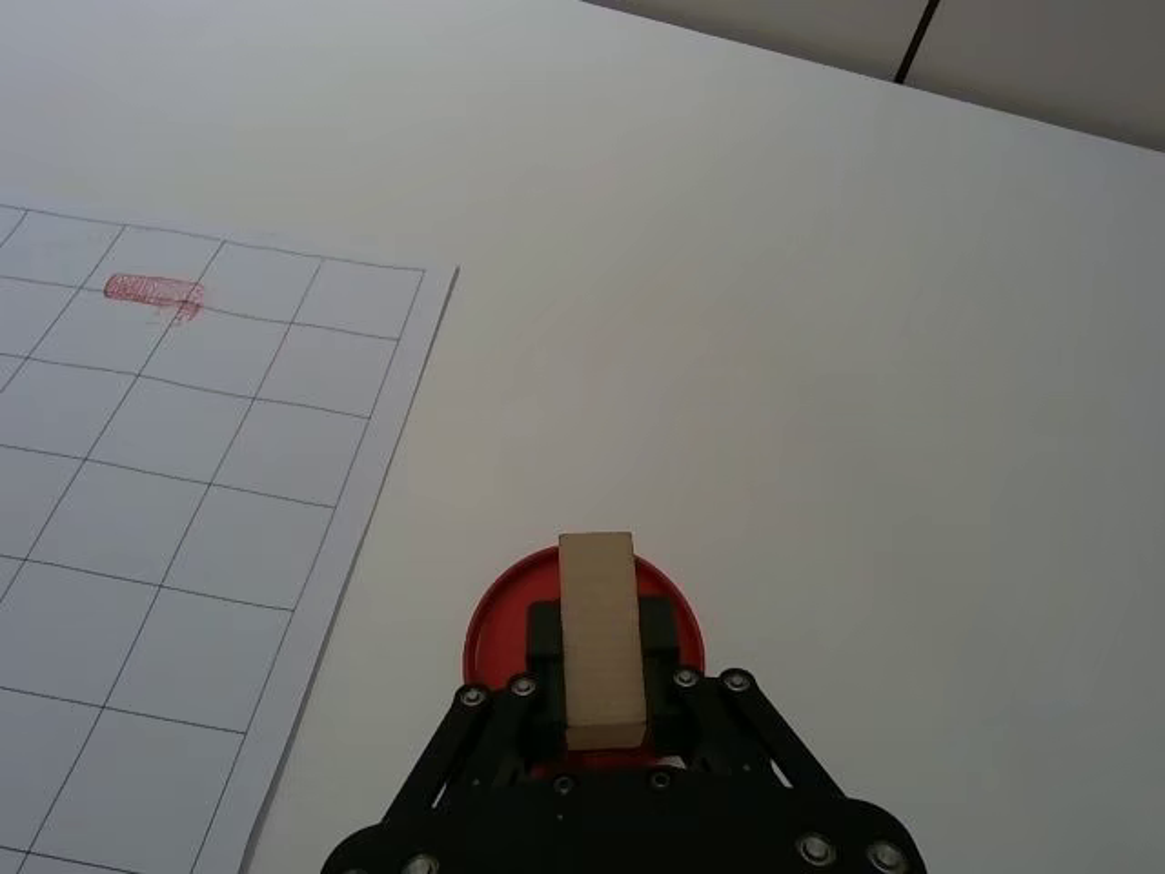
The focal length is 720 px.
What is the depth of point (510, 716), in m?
0.149
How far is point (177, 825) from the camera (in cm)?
17.2
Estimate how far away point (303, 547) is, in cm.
21.2
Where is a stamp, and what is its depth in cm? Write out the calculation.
Position in the image: (159, 292)
Opposite edges: (104, 289), (201, 303)
Span in pixels = √((201 - 104)² + (303 - 289)²) = 98 px
Real span ≈ 3.6 cm
Distance from the camera = focal length × real span / span in pixels = 720 × 3.6 / 98 = 26.4 cm
